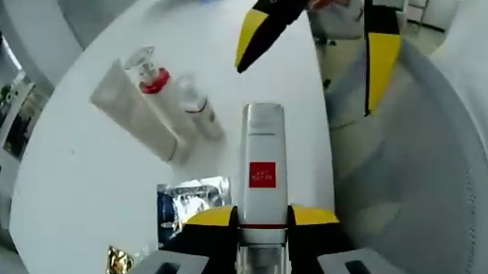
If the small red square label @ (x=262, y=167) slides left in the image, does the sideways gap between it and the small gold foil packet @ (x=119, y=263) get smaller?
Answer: yes
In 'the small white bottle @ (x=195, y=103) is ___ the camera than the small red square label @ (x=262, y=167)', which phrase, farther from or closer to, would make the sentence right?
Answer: farther from
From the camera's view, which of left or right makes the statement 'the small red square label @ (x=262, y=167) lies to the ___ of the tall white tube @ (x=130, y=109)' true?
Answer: right
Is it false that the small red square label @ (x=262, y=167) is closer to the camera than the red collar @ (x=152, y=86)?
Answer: no
